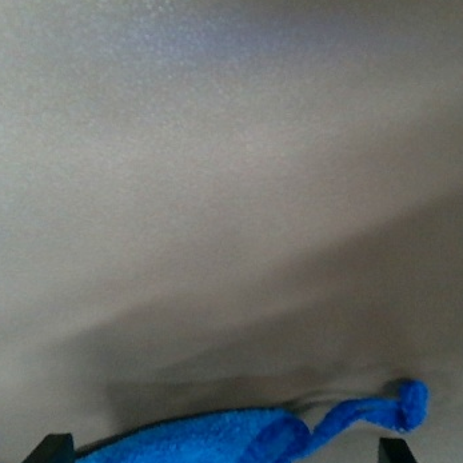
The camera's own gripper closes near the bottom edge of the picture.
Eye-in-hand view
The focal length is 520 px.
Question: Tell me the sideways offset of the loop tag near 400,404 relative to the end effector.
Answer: 4.8 cm right

